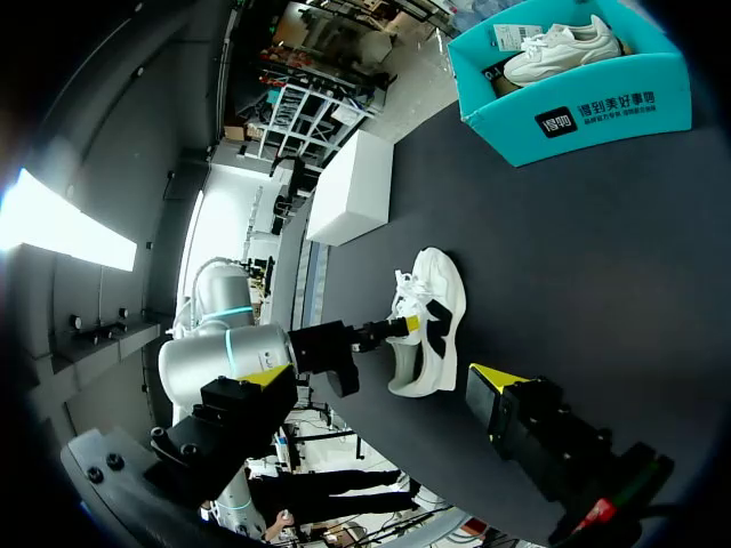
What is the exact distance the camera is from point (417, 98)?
2060 mm

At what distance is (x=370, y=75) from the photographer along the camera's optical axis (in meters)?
2.736

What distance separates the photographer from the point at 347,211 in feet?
2.055

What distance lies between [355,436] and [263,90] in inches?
174.62

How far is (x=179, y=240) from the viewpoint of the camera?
3338mm

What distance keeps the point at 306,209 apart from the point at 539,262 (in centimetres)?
172.8

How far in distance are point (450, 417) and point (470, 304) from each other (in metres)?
0.229

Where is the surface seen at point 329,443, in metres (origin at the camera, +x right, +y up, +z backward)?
(-0.713, -2.192, -2.643)

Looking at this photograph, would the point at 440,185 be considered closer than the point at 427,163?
Yes

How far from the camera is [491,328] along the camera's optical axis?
1.232 ft

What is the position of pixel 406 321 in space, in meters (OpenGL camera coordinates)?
(0.039, -0.067, -0.395)

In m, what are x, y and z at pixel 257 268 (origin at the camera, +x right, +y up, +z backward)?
(-1.995, 0.195, -3.468)

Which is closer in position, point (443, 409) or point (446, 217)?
point (443, 409)

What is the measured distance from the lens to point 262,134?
3.503 meters

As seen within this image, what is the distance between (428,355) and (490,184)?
1.122 ft

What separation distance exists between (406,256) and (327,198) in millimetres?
384

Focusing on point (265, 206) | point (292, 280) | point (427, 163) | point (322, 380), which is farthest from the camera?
point (265, 206)

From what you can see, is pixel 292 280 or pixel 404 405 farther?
pixel 292 280

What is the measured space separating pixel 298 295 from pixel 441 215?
1.219 m

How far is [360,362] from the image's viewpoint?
720 mm

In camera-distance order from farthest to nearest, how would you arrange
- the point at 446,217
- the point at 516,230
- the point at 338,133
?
1. the point at 338,133
2. the point at 446,217
3. the point at 516,230

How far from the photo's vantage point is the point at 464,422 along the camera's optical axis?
37.6 cm

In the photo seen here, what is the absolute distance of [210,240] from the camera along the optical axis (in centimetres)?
362.3
